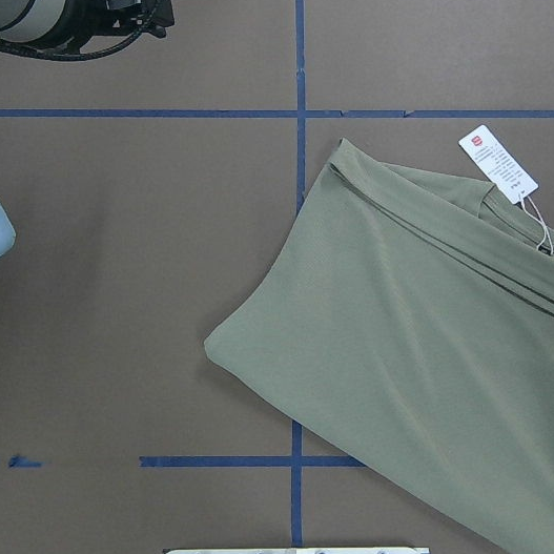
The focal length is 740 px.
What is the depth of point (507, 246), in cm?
82.4
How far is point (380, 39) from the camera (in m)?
0.94
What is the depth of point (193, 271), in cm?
82.6
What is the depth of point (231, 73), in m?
0.92
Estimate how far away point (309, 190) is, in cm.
85.4
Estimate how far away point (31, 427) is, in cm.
76.4
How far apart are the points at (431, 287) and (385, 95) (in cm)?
24.8
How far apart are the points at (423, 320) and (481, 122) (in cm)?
26.0
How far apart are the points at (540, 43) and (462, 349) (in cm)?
41.2
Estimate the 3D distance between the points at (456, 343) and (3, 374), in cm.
48.7
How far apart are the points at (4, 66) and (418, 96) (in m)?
0.52
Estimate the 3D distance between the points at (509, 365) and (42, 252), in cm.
53.1
